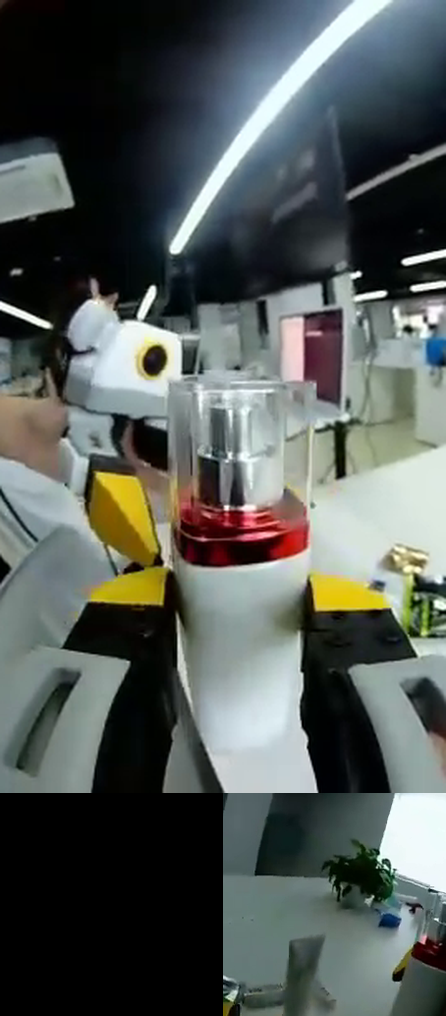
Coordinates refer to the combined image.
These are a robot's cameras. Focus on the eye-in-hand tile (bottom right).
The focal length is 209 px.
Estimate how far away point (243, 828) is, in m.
2.555
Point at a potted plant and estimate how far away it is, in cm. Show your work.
Pixel: (362, 874)
Edges: (344, 856), (380, 902)
Size in the image = sqrt((380 - 344)^2 + (902 - 856)^2) = 58 px
Actual size ≈ 31.7 cm
Depth = focal length * actual size / size in the image = 209 * 31.7 / 58 = 114.2 cm
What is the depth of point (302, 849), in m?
3.268
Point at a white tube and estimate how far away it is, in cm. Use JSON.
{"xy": [301, 979], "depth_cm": 26.1}
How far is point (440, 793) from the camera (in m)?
2.089
